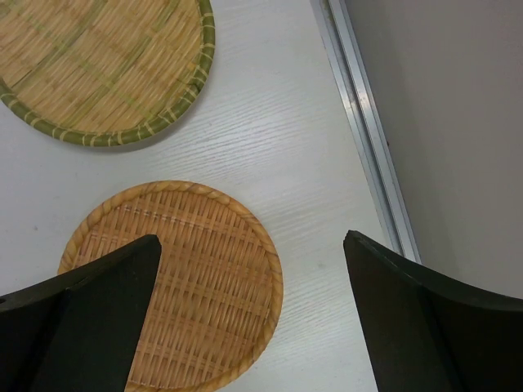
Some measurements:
> Compared with the orange plate at x=176, y=278, is the gripper farther left?
A: No
B: Yes
A
> Is the green-rimmed plate at x=99, y=66 within a 10 centimeters straight-line reach from the fingertips of the gripper?
A: No
B: Yes
A
> relative to the orange plate at x=176, y=278, is the green-rimmed plate at x=99, y=66 down or up in the photo
A: up
B: down
A
